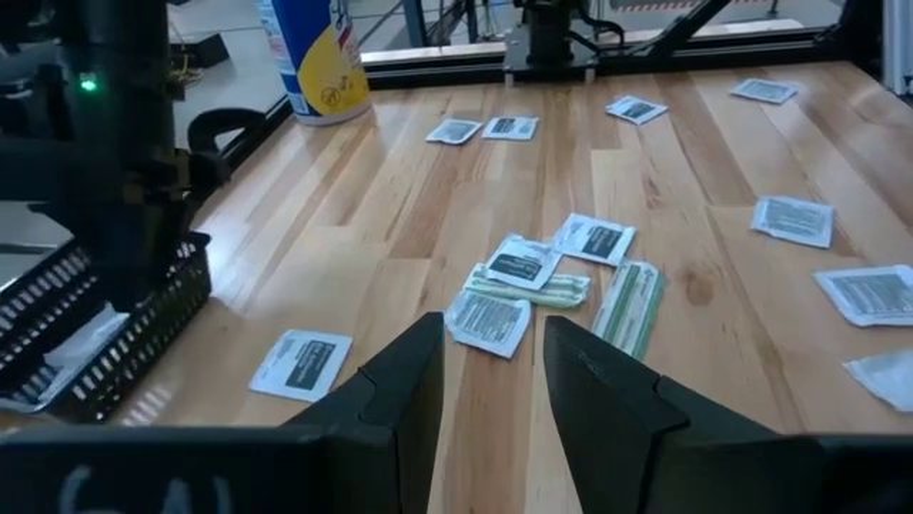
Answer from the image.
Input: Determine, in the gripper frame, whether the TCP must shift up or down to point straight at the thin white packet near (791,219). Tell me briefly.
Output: Move down.
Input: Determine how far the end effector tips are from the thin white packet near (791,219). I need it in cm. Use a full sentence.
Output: The fingertips are 36.7 cm from the thin white packet near (791,219).
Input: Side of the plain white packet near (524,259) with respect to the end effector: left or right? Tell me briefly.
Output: right
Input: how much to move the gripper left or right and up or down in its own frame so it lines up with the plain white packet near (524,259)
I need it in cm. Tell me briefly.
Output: Move the gripper 4.1 cm right and 7.0 cm down.
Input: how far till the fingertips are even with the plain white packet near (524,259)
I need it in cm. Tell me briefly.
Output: Around 25.4 cm forward.
